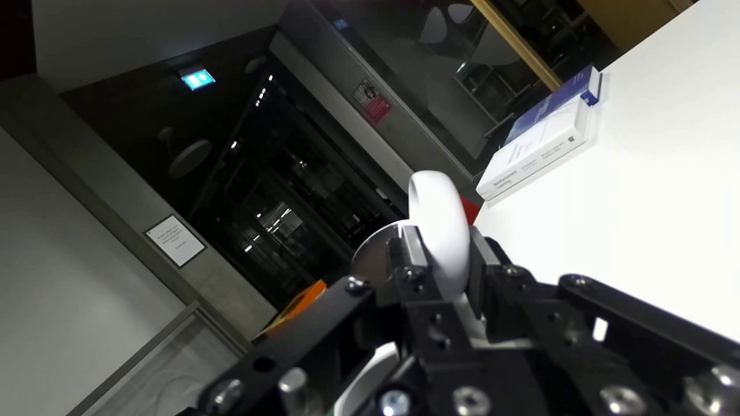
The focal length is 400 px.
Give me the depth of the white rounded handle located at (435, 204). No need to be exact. 16 centimeters
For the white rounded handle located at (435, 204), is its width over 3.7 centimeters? nope
